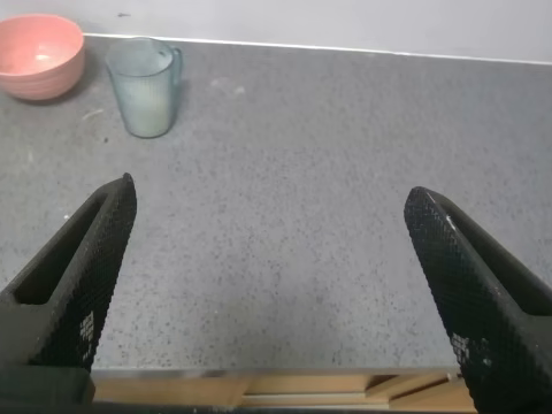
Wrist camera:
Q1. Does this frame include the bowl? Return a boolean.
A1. True

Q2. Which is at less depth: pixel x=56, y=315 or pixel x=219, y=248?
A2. Pixel x=56, y=315

